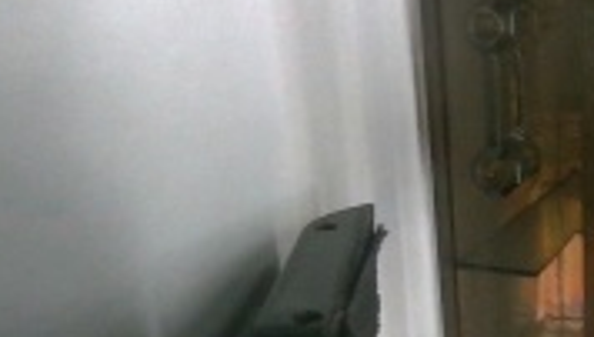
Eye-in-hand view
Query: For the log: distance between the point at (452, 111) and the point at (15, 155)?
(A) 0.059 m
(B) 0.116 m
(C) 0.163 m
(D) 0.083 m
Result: D
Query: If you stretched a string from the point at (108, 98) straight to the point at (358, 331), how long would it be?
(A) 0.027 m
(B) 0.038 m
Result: B
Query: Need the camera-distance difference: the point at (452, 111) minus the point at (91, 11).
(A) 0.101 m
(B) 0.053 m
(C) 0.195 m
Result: B
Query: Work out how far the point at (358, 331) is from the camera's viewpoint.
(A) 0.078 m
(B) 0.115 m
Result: A
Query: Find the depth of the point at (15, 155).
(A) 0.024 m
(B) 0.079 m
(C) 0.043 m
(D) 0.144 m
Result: B
